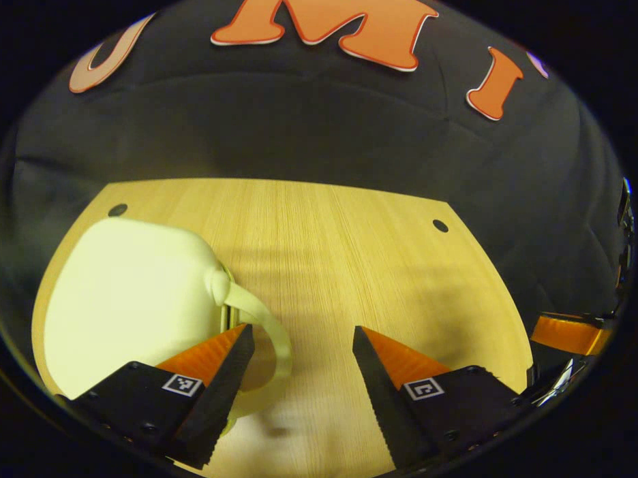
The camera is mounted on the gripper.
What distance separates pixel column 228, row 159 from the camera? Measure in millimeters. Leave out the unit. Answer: 438
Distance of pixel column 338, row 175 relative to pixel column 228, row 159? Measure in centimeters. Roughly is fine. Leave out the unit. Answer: 27
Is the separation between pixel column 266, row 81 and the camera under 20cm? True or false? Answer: false
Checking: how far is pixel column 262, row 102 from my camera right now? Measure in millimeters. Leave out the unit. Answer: 329
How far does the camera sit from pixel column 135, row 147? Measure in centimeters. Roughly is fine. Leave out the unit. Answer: 33
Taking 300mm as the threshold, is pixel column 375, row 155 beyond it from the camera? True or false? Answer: true
